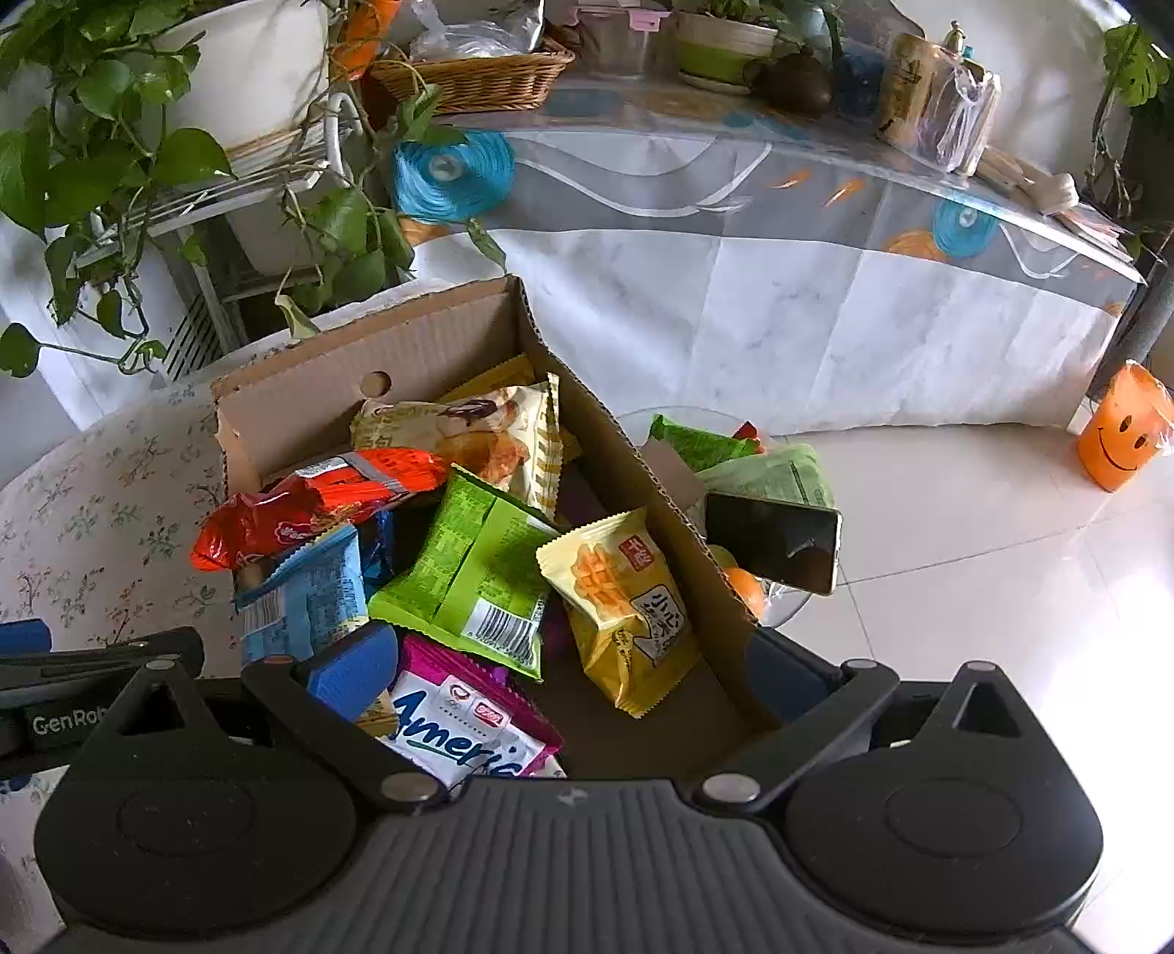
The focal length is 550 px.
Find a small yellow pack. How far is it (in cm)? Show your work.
Location: (633, 634)
Endpoints: (586, 525), (661, 699)
Span in the image = √((661 - 586)² + (699 - 525)²) = 189 px
Physical span ≈ 8.0 cm
Distance from the camera = focal length × physical span / span in the image = 550 × 8.0 / 189 = 23.3 cm
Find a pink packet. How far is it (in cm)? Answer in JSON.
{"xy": [462, 723], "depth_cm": 17.9}
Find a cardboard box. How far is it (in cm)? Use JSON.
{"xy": [287, 409], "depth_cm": 28.3}
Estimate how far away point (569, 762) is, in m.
0.221
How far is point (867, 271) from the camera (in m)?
0.514
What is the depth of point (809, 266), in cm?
51.0
